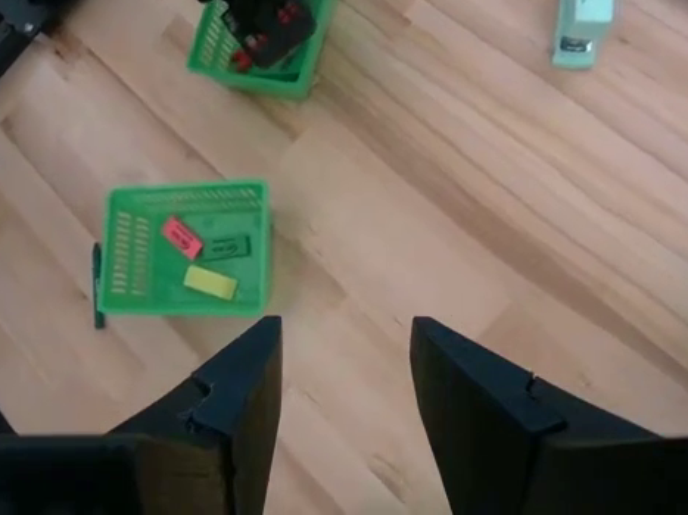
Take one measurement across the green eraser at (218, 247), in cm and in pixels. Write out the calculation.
Actual size: about 4.7 cm
Endpoints: (202, 250), (249, 244)
Apparent size = sqrt((249 - 202)^2 + (250 - 244)^2) = 47 px
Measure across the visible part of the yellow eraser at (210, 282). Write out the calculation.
Actual size: about 5.1 cm
Endpoints: (186, 274), (235, 290)
Apparent size = sqrt((235 - 186)^2 + (290 - 274)^2) = 52 px
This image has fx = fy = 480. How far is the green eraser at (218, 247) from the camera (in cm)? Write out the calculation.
Depth = focal length * actual size / apparent size = 480 * 4.7 / 47 = 48.0 cm
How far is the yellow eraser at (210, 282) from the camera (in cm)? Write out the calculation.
Depth = focal length * actual size / apparent size = 480 * 5.1 / 52 = 47.1 cm
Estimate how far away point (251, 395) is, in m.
0.069
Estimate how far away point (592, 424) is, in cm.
6.1
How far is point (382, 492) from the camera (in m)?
0.397
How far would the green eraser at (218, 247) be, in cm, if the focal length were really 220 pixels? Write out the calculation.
Depth = focal length * actual size / apparent size = 220 * 4.7 / 47 = 22.0 cm
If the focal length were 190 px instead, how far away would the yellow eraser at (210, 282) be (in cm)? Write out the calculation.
Depth = focal length * actual size / apparent size = 190 * 5.1 / 52 = 18.6 cm
